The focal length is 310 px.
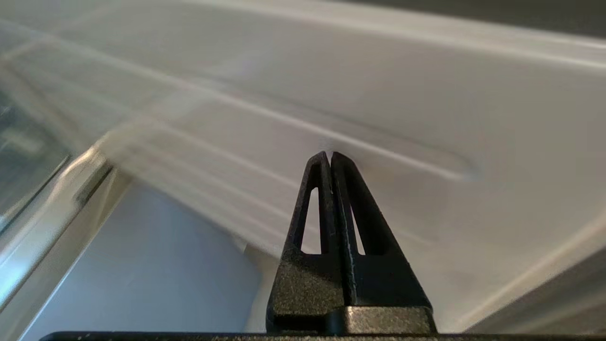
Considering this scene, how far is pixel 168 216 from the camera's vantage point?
2.071 feet

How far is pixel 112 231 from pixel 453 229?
1.729 ft

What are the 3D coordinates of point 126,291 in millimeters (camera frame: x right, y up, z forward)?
(-321, -216, 541)

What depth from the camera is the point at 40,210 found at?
17.25 inches

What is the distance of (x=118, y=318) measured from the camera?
21.00 inches

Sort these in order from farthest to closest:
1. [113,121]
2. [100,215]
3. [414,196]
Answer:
[100,215], [113,121], [414,196]

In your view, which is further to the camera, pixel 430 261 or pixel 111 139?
pixel 111 139

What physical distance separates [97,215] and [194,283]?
33.1 cm

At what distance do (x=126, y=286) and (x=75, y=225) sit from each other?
15.8 centimetres

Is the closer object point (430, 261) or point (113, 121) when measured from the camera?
point (430, 261)

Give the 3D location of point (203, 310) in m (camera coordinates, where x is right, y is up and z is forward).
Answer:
(-0.267, -0.366, 0.792)

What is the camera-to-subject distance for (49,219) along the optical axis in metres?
0.44

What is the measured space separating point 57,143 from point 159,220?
0.22m

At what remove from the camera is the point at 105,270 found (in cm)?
49.8

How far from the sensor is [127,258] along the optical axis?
0.54 meters

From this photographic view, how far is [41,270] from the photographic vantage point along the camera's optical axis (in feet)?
1.37

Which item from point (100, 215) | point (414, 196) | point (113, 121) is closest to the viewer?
point (414, 196)

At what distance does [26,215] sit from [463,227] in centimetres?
55.3

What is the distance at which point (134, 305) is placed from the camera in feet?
1.84

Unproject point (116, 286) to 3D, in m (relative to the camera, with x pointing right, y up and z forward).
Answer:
(-0.326, -0.199, 0.521)

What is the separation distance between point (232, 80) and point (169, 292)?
621mm

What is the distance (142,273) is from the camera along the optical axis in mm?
572

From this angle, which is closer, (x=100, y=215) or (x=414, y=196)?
(x=414, y=196)
